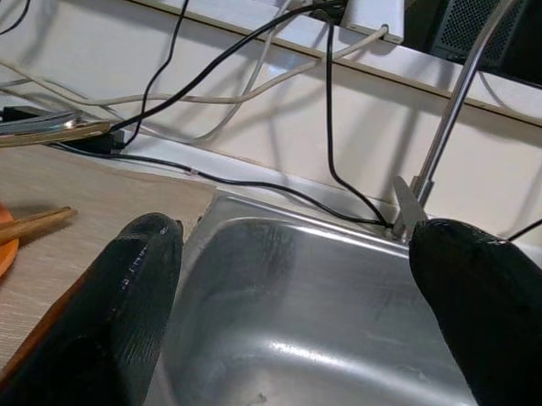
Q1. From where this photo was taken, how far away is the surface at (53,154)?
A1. about 39.8 centimetres

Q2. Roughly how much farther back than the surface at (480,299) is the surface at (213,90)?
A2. about 43.2 centimetres

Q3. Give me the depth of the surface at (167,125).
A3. about 51.6 centimetres

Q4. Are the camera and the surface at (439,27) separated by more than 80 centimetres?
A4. no

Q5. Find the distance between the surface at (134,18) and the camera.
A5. about 48.2 centimetres

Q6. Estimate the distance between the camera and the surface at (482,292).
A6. about 7.3 centimetres

